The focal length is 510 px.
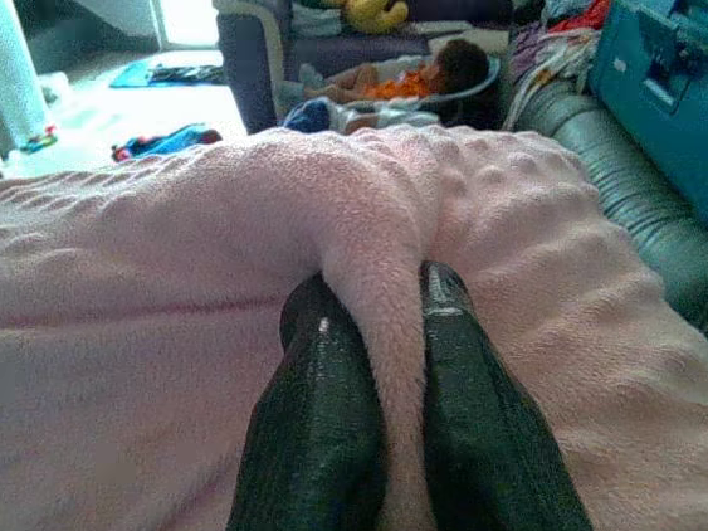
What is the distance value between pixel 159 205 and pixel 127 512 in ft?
0.197

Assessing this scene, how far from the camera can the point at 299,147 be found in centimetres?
9.6

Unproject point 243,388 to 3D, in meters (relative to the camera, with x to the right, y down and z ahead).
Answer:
(-0.022, 0.024, 0.101)

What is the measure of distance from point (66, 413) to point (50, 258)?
0.035m

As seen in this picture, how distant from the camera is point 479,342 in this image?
6.8cm

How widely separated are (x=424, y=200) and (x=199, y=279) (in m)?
0.051

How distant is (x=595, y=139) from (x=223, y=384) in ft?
3.189

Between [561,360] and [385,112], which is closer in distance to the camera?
[561,360]

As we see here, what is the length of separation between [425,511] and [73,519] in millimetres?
65

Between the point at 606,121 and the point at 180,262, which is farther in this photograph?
the point at 606,121

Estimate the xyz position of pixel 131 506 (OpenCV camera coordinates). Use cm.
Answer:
(-3.9, 4.2, 8.9)

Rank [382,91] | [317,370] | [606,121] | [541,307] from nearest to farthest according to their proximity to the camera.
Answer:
1. [317,370]
2. [541,307]
3. [606,121]
4. [382,91]

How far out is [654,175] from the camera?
0.787m

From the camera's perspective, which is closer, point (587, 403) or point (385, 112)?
point (587, 403)

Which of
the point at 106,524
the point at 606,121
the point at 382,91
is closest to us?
the point at 106,524

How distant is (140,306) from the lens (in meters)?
0.108

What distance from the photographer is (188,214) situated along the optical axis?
106mm

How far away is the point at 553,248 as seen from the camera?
0.417ft

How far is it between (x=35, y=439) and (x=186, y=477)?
0.034 m

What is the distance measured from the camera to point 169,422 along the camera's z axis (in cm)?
9.9

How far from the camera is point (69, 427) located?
10.0cm

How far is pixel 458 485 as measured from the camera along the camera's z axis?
0.059 meters

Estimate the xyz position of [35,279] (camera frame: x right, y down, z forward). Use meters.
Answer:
(-0.070, 0.003, 0.110)
